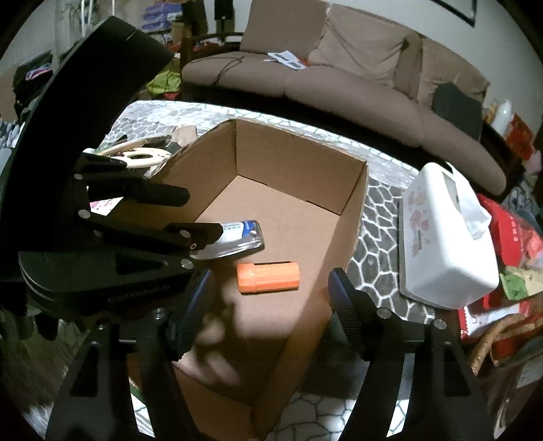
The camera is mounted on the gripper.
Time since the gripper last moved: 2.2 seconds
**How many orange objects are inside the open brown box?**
There is one orange object inside the box.

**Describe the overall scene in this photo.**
A black gripper reaches over an open brown box on a patterned table, with a couple of small items inside the box. A white tissue box stands to the right, among other clutter. A brown sofa with cushions is in the background.

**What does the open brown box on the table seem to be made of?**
It seems to be made of cardboard.

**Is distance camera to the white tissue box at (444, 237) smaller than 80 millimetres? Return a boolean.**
False

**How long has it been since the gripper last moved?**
It has been 2.2 seconds since the gripper last moved.

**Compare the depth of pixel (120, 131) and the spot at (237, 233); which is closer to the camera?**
The spot at (237, 233).

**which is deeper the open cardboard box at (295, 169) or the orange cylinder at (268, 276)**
The open cardboard box.

